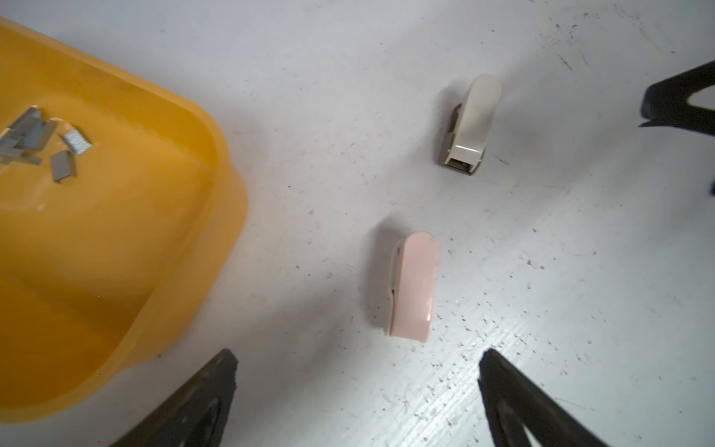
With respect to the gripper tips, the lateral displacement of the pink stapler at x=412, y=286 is 35 mm right.
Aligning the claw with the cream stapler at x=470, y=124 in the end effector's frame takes 87 mm right and 62 mm up.
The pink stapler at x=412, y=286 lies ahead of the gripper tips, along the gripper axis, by 57 mm.
